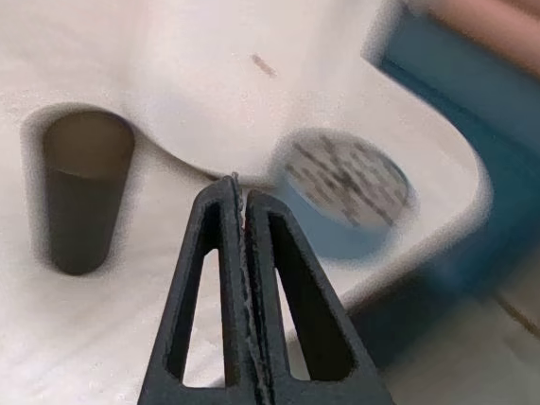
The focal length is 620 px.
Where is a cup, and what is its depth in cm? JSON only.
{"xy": [88, 139], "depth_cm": 45.6}
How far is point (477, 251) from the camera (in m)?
1.12
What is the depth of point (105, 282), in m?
0.51
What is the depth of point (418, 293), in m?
1.07
